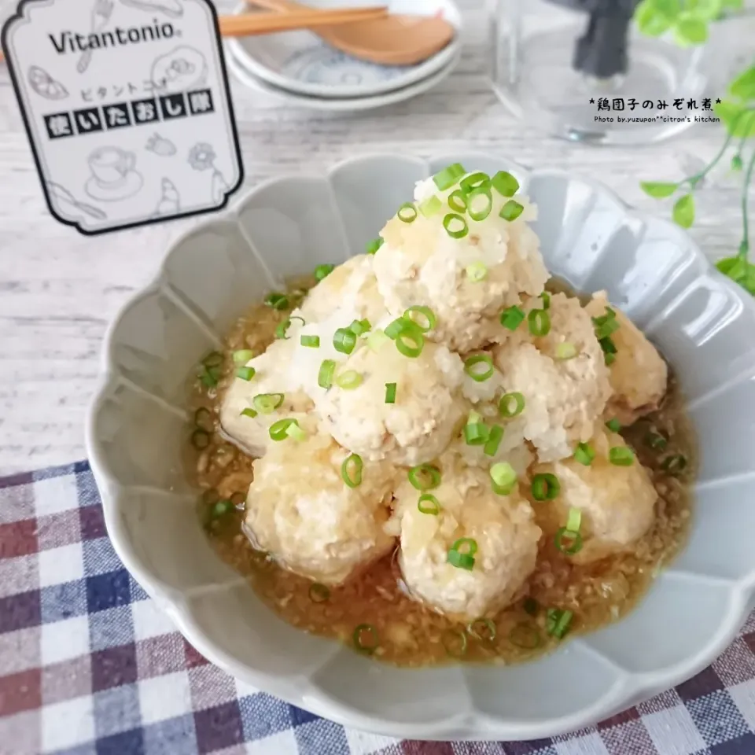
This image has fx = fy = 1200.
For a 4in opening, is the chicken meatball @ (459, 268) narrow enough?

Yes.

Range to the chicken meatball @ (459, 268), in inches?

12.2in.

